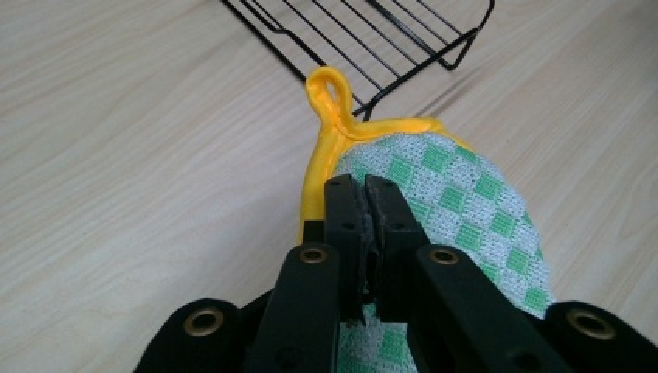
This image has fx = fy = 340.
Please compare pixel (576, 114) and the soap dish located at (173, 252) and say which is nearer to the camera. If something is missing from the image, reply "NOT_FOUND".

NOT_FOUND

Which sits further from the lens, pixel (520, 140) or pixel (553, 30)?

Of pixel (553, 30) and pixel (520, 140), the one with the larger depth is pixel (553, 30).

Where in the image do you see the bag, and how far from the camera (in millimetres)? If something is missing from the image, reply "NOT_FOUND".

NOT_FOUND

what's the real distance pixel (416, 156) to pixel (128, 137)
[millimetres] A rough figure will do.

The distance separating pixel (416, 156) and pixel (128, 137) is roughly 194 millimeters.

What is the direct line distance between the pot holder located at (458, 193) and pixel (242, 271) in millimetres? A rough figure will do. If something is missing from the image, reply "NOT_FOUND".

The Euclidean distance from the pot holder located at (458, 193) to pixel (242, 271) measures 129 millimeters.

